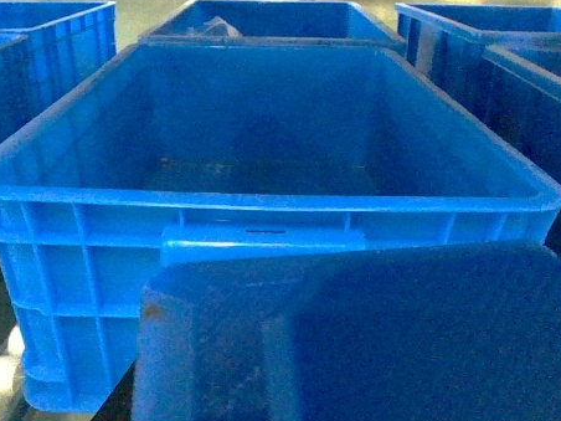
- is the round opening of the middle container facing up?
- It faces up, but the opening is four-sided with straight rims, not round.
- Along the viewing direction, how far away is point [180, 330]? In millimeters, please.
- 67 mm
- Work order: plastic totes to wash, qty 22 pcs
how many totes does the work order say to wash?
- 22 pcs
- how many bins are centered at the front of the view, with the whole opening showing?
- just one
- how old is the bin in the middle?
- can't tell from the photo
